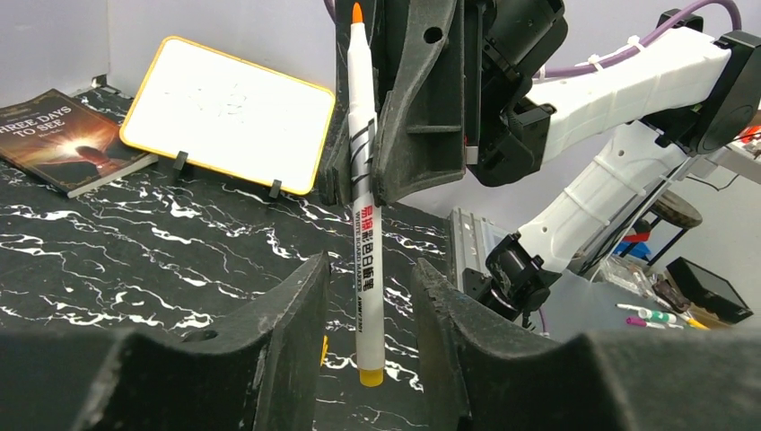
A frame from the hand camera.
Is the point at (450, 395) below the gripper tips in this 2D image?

yes

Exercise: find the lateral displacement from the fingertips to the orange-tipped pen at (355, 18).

left: 6 mm

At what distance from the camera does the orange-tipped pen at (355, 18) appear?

159 mm

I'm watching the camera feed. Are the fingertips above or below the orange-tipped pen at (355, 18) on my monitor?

below

